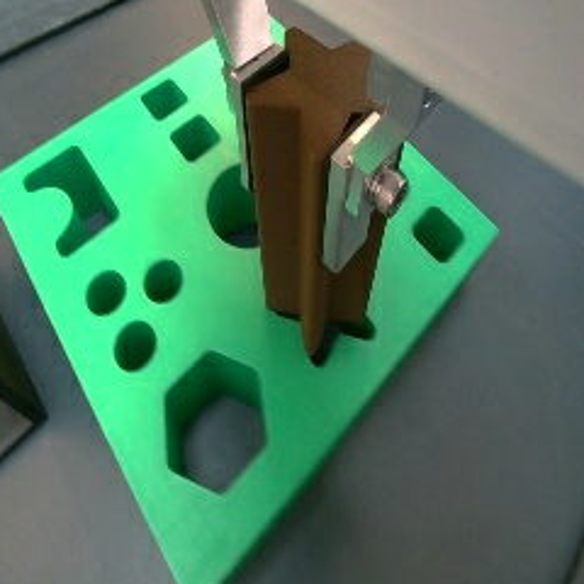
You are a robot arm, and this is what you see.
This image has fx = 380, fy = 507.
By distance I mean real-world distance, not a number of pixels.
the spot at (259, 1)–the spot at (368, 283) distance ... 9.5 centimetres.
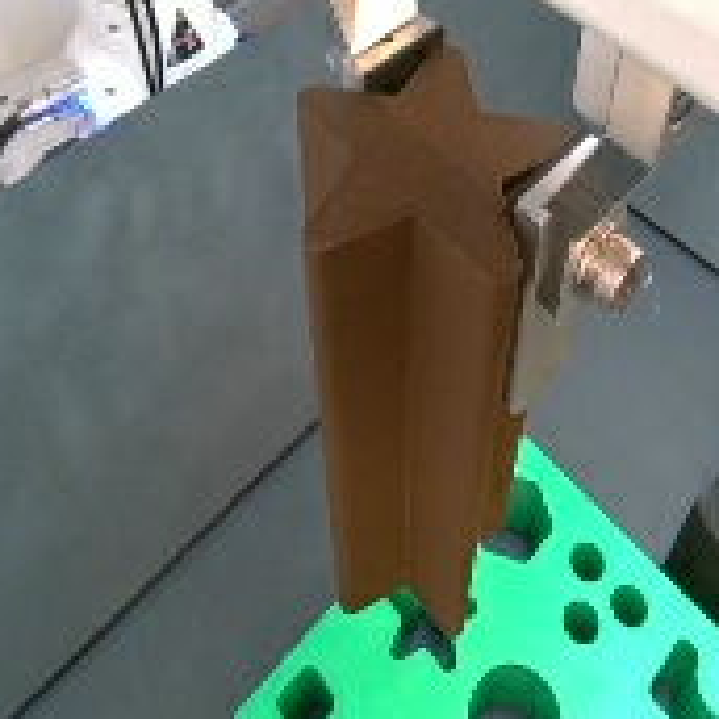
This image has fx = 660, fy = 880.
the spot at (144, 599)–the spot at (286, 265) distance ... 20.5 centimetres.
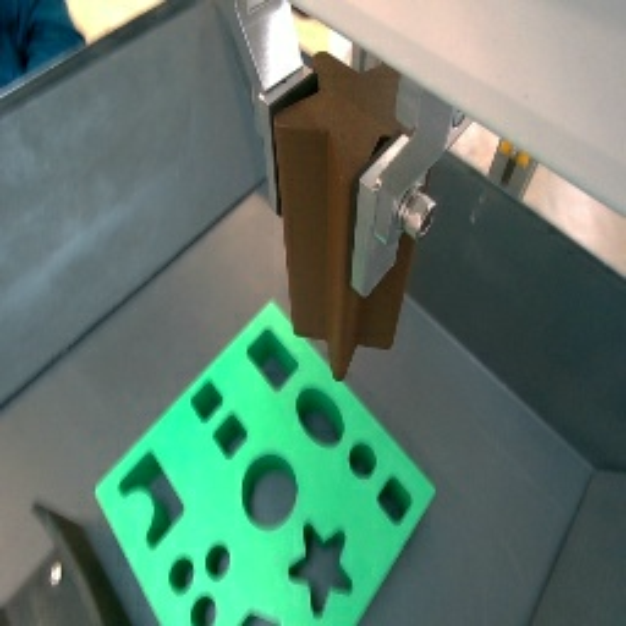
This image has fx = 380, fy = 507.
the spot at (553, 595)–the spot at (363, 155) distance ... 38.7 centimetres.
